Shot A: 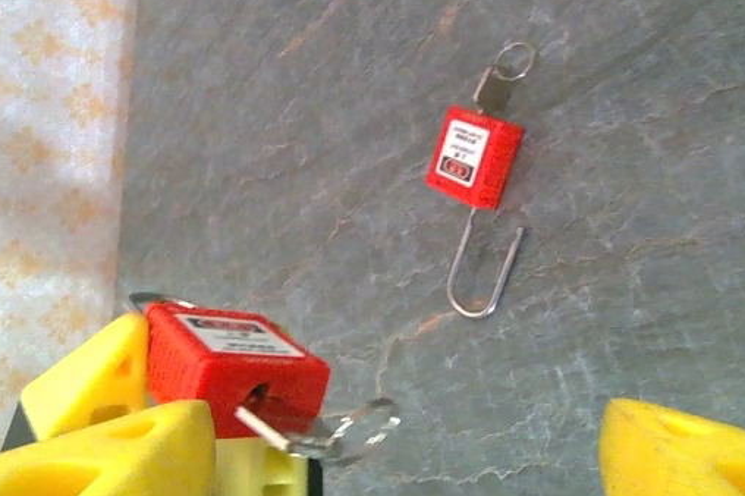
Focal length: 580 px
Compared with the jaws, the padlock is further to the left in the image.
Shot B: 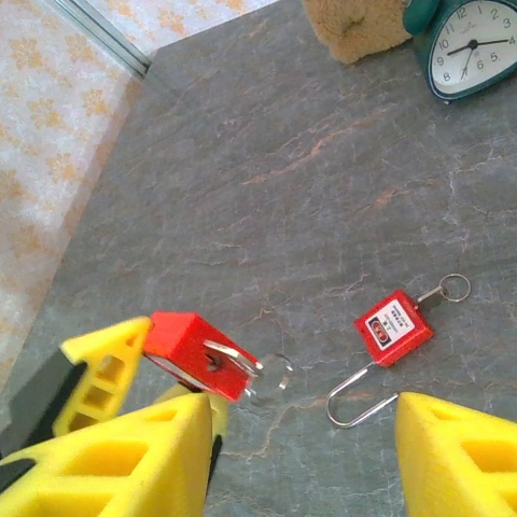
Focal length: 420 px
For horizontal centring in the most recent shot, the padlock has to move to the left.
